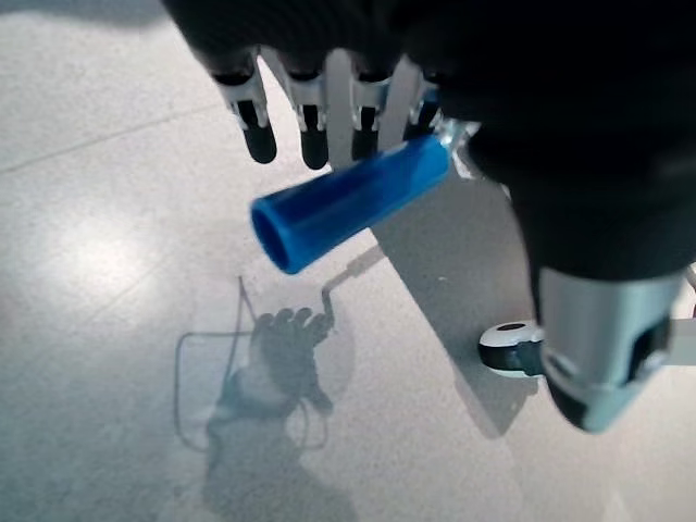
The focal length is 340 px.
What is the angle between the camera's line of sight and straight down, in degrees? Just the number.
27

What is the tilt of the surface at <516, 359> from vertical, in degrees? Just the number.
18

